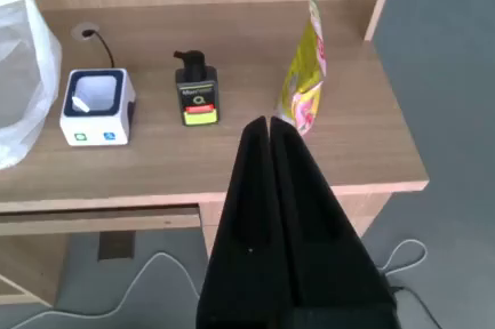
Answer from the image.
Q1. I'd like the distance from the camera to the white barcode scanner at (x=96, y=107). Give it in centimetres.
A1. 58.2 cm from the camera.

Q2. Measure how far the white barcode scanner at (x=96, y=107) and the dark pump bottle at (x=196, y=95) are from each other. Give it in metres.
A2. The distance is about 0.157 m.

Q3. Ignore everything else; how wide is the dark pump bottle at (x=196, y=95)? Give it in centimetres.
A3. Best guess: 6.1 cm.

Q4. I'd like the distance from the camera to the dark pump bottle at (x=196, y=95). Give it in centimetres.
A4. Looks like 57.0 cm.

